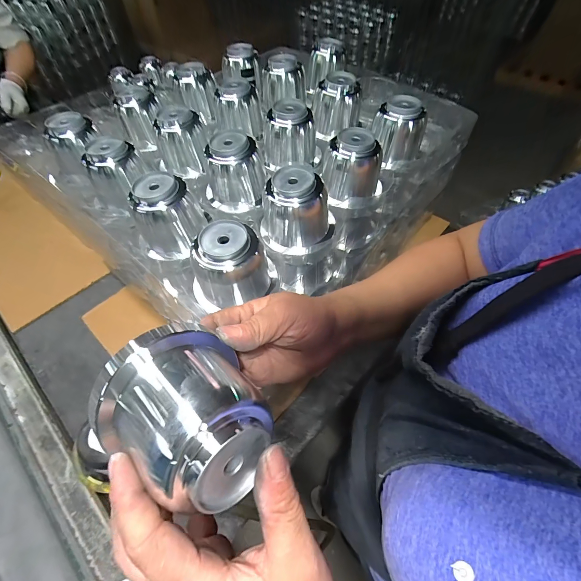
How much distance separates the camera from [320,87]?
47.7 cm

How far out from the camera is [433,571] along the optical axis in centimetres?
15.0

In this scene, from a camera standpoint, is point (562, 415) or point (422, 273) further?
point (422, 273)

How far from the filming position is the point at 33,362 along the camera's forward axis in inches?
21.56

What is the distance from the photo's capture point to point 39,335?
57.4cm

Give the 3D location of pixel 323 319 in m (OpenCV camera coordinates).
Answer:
(0.025, 0.022, 0.237)

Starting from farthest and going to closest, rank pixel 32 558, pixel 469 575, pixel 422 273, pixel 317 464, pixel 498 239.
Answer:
pixel 317 464 > pixel 32 558 > pixel 422 273 > pixel 498 239 > pixel 469 575

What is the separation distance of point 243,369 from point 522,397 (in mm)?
183

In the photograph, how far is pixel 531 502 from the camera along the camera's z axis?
144mm

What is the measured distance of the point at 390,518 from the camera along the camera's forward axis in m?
0.186

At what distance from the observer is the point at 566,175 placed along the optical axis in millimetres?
1070

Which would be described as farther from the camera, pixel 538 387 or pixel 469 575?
pixel 538 387

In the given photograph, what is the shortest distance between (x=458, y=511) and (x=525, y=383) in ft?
0.253

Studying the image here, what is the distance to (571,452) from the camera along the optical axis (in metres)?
0.142

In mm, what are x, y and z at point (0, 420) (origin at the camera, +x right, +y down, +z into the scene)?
(-444, 199, 475)

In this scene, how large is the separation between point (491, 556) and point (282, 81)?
0.620 m

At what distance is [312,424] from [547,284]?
38.1cm

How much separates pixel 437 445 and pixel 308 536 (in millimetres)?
104

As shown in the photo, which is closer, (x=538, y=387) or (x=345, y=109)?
(x=538, y=387)

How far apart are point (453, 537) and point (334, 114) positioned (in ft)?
1.738

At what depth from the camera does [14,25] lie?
3.512 feet

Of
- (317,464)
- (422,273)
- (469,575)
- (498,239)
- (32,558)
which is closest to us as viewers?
(469,575)

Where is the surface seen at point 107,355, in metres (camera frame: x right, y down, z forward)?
(-0.326, 0.117, 0.555)
